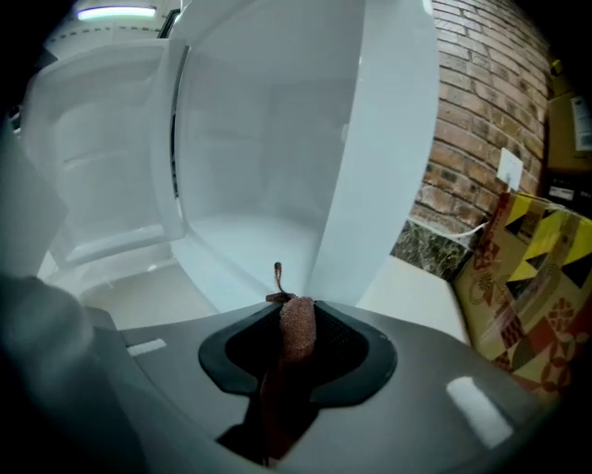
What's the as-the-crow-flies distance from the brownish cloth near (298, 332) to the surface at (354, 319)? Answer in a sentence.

I get 0.039 m.

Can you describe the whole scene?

A wide, rounded view looks past a grey and black gripper toward a white box-like object with its smooth inside showing. A reddish-brown item with a thin stem-like piece sits at the gripper's tip. On the right there is a brick wall and a cardboard box with yellow, black and red patterns, and a bright light is on at the top left.

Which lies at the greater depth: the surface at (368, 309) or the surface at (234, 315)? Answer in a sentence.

The surface at (368, 309) is further away.

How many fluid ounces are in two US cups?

Two US cups hold 16 US fluid ounces.

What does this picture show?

A grey gripper with a reddish-brown, rough-textured item at its tip is in front of a large white box-like object, with a wall and a patterned box to the right.

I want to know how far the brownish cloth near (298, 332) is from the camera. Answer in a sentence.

Its depth is about 0.083 m.

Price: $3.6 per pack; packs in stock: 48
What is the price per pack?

The price is $3.6 per pack.

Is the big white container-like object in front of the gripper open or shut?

It is open.

